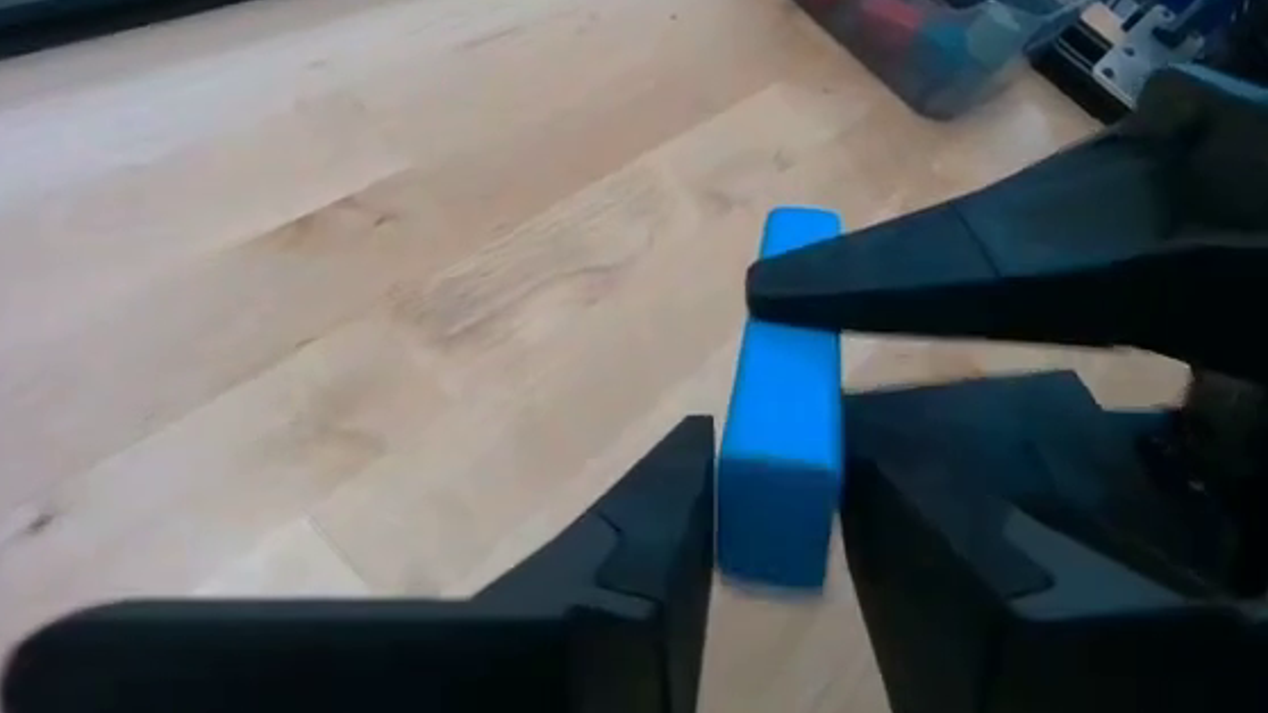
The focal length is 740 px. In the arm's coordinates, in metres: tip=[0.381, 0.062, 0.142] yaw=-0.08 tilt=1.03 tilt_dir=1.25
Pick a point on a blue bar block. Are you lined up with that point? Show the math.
Blue bar block: pixel (778, 462)
Going straight down, the gripper lands at: (554, 665)
Offset right in the picture ≈ -0.009 m (measured parallel to the ground, though from here the point appears right of the landing spot)
Offset up in the picture ≈ -0.012 m (measured parallel to the ground, though from here the point appears above the landing spot)
Picture right, in the arm's axes = (cos(yaw), sin(yaw)) = (cos(-0.08), sin(-0.08)) = (0.997, -0.080)
Picture up, in the arm's axes = (-sin(yaw), cos(yaw)) = (0.080, 0.997)
Move = offset right · picture right + offset up · picture up = -0.009 · (0.997, -0.080) + (-0.012) · (0.080, 0.997) = (-0.010, -0.011) m
Target = tip + move = (0.381, 0.062) + (-0.010, -0.011) = (0.371, 0.051) m
Distance to move = √((-0.010)² + (-0.011)²) = 0.015 m
Lined up (within 0.02 m)? 0.015 < 0.02, so yes
